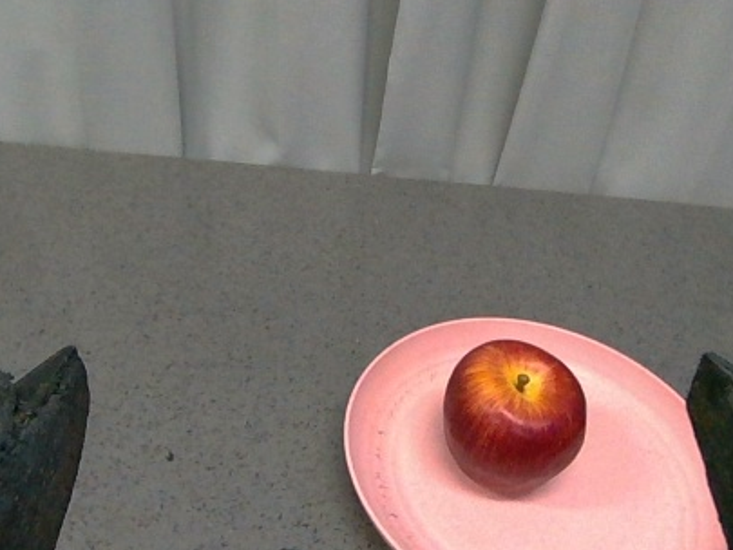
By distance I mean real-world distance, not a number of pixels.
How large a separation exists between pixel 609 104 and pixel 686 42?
0.08 m

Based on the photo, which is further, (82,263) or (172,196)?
(172,196)

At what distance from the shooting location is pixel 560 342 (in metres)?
0.52

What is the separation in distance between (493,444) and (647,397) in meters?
0.15

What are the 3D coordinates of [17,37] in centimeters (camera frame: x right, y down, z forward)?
(-34.3, -23.4, 67.6)

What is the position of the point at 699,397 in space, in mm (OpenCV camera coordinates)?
(45, 16, 102)

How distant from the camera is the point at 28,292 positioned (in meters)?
0.55

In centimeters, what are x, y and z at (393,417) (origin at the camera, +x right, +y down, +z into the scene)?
(1.6, 8.9, 46.3)

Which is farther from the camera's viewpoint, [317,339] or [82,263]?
[82,263]

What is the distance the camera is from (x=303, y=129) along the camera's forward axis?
0.72 metres

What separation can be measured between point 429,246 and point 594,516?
285mm

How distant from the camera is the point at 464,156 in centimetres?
74.0

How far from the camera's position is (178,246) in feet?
2.01

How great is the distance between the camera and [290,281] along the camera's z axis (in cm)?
58.9

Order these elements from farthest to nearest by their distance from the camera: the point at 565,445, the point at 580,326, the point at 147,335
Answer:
1. the point at 580,326
2. the point at 147,335
3. the point at 565,445

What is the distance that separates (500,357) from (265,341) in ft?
0.60

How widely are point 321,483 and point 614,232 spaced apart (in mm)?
411

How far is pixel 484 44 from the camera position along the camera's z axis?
671 millimetres

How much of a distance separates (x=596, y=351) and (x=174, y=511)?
29.8 cm

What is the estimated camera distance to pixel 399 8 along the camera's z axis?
657mm

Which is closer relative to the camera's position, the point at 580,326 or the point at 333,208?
the point at 580,326

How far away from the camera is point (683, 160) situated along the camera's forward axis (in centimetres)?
73.5

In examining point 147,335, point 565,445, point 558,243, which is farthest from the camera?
point 558,243
